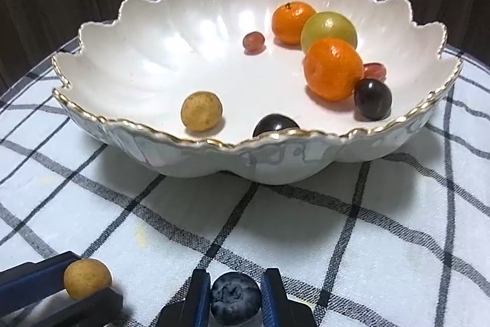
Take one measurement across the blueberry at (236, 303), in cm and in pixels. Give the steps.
Real size ~ 2.2 cm
Opposite edges: (236, 271), (236, 326)
Size in the image = 326 - 271 = 55 px
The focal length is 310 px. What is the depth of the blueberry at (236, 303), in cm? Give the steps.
Distance from the camera = focal length * real size / size in the image = 310 * 2.2 / 55 = 12.4 cm
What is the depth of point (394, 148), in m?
0.140
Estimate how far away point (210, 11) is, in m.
0.288
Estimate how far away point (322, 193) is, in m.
0.172
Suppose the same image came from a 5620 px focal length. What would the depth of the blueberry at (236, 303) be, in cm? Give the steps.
Distance from the camera = focal length * real size / size in the image = 5620 * 2.2 / 55 = 224.8 cm
